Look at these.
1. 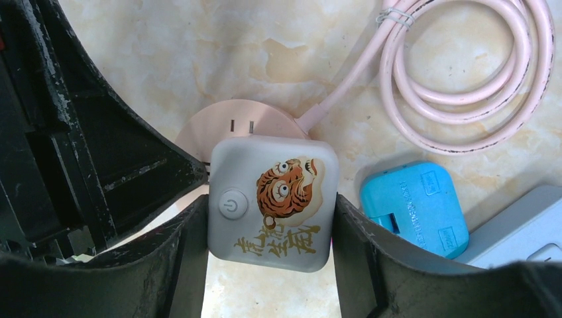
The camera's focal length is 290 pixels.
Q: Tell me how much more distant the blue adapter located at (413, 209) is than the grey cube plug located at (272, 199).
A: Behind the grey cube plug located at (272, 199), at a greater camera distance, sits the blue adapter located at (413, 209), by 58 mm.
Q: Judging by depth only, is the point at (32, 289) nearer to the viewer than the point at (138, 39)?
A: Yes
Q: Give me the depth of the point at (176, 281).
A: From where the picture was taken, the point at (176, 281) is about 90 mm away.
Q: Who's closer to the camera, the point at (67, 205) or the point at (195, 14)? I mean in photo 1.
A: Of the point at (67, 205) and the point at (195, 14), nearest the camera position is the point at (67, 205).
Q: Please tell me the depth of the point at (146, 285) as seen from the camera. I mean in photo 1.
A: The point at (146, 285) is at a depth of 69 mm.
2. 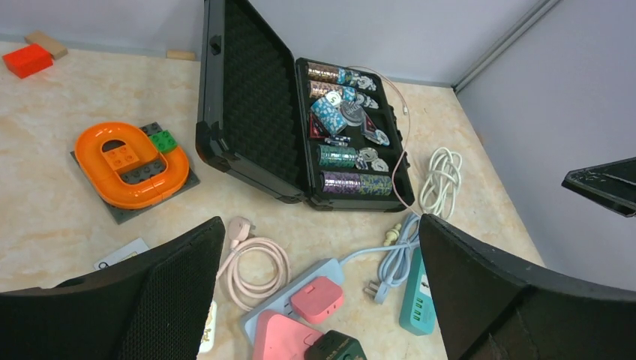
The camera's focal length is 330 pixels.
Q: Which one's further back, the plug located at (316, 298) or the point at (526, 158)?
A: From the camera's viewpoint, the farther of the plug located at (316, 298) and the point at (526, 158) is the point at (526, 158).
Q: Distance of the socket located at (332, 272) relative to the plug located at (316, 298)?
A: The socket located at (332, 272) lies at a distance from the plug located at (316, 298) of about 72 mm.
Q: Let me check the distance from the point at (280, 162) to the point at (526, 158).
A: A straight line from the point at (280, 162) to the point at (526, 158) would be 717 mm long.
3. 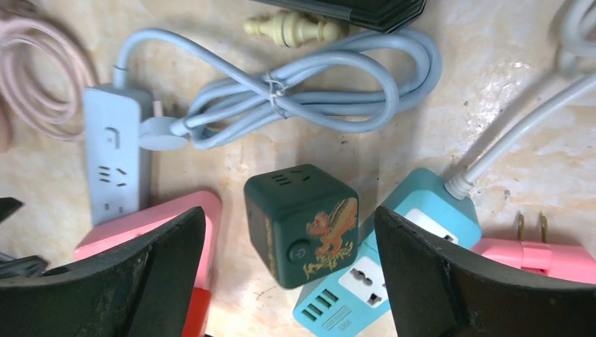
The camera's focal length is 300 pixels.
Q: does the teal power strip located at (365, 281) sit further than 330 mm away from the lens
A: No
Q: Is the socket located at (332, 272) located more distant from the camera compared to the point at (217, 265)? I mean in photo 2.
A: Yes
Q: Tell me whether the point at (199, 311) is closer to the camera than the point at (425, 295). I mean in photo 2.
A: Yes
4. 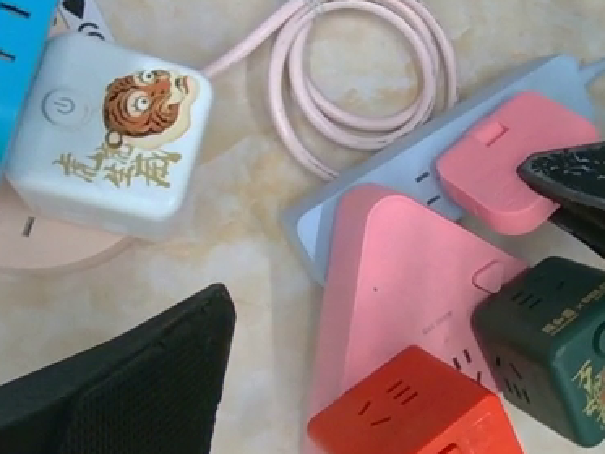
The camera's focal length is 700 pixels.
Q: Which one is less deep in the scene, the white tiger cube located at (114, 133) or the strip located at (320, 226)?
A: Of the strip located at (320, 226) and the white tiger cube located at (114, 133), the one nearer the lens is the white tiger cube.
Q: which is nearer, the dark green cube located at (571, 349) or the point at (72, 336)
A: Out of the dark green cube located at (571, 349) and the point at (72, 336), closest to the camera is the dark green cube located at (571, 349).
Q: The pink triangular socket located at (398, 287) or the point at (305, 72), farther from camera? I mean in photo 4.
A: As for the pink triangular socket located at (398, 287) and the point at (305, 72), the farther away is the point at (305, 72).
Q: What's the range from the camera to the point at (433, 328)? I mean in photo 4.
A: The range from the camera to the point at (433, 328) is 305 mm.
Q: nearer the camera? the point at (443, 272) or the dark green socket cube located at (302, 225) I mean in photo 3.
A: Between the dark green socket cube located at (302, 225) and the point at (443, 272), the nearer to the camera turns out to be the point at (443, 272).
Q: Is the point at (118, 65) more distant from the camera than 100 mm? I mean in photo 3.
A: Yes
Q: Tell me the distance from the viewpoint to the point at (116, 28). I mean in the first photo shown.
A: The point at (116, 28) is at a depth of 220 mm.
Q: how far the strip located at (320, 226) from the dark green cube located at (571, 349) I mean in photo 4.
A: A string stretched from the strip located at (320, 226) to the dark green cube located at (571, 349) would measure 124 mm.
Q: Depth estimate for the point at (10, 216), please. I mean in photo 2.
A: The distance from the camera to the point at (10, 216) is 403 mm.
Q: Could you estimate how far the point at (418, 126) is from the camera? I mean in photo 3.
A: From the lens, the point at (418, 126) is about 193 mm away.
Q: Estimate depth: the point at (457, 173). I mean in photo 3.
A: The point at (457, 173) lies at roughly 196 mm from the camera.
